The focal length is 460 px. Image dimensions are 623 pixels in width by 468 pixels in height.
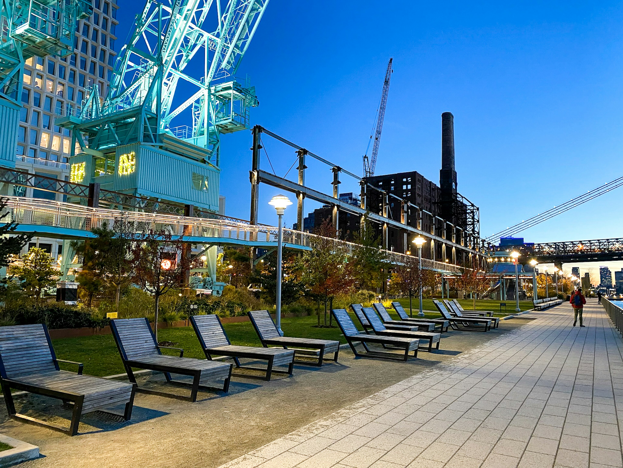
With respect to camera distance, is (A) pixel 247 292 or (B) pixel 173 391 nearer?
(B) pixel 173 391

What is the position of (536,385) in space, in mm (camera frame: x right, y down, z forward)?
(3863, 2591, 7918)

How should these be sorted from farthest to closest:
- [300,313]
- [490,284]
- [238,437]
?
1. [490,284]
2. [300,313]
3. [238,437]

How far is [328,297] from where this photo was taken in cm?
1869

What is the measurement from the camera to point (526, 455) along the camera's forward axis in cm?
452

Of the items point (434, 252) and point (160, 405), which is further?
point (434, 252)

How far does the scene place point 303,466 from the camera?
4.15 meters

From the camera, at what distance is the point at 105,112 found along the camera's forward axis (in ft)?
172

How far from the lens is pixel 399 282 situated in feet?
87.7

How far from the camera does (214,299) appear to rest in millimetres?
20781

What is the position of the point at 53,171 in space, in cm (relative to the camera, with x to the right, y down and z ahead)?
(-3522, -855, 6294)

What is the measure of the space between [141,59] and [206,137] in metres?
14.0

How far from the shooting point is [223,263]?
4362cm

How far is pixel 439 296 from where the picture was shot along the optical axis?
57312mm

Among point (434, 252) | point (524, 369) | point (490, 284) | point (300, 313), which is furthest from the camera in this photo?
point (434, 252)

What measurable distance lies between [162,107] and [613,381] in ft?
172

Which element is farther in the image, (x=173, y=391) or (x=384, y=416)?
(x=173, y=391)

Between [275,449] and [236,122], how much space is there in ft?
165

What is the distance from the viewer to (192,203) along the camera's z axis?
154 feet

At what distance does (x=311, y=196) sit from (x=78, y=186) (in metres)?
23.0

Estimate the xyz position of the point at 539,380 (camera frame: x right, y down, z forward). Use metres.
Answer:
(4.14, 2.65, 8.38)

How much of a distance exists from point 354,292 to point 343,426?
62.3 feet

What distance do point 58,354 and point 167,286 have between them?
10.3 feet
